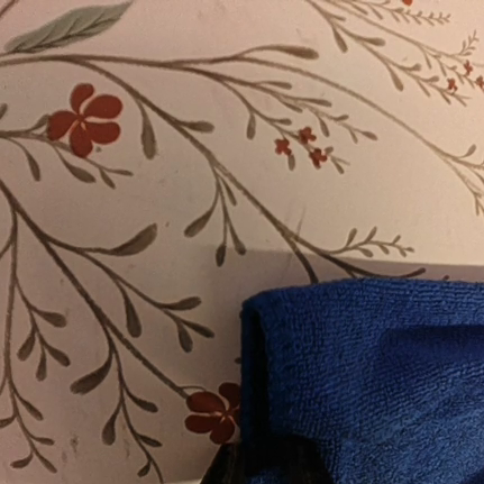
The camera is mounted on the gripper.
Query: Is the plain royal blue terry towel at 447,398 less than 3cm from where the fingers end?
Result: No.
